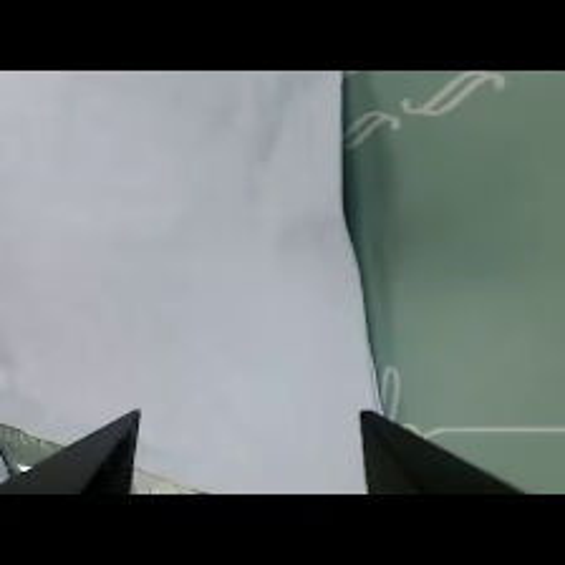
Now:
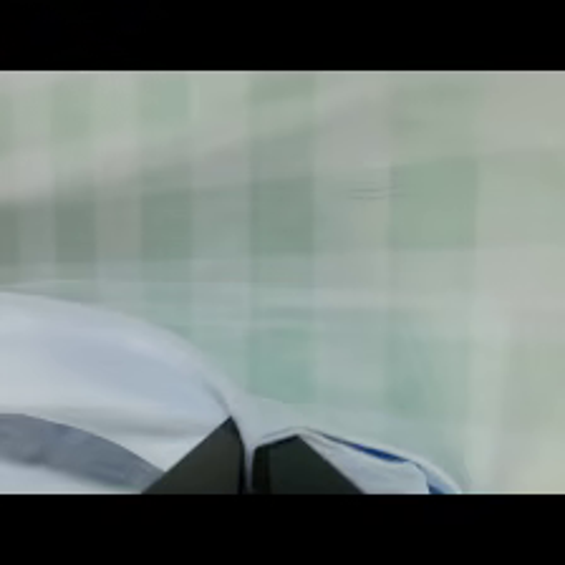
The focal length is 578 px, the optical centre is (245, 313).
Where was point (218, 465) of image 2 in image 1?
on the gripper
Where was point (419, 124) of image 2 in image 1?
out of view
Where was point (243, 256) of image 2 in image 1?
out of view
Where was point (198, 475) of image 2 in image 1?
on the gripper
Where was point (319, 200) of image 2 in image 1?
out of view
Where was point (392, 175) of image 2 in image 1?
out of view
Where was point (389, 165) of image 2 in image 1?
out of view
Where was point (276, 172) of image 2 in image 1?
out of view
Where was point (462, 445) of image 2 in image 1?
out of view
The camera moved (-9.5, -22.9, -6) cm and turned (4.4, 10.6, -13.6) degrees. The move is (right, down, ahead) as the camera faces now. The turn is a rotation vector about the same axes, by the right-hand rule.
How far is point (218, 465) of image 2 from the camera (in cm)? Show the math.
Same point in image 1: it moves with the camera, so can't triangulate
Depth by eye ≈ 14.6 cm
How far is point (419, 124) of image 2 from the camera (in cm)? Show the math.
Same point in image 1: out of view, so can't triangulate
Depth by eye ≈ 26.4 cm
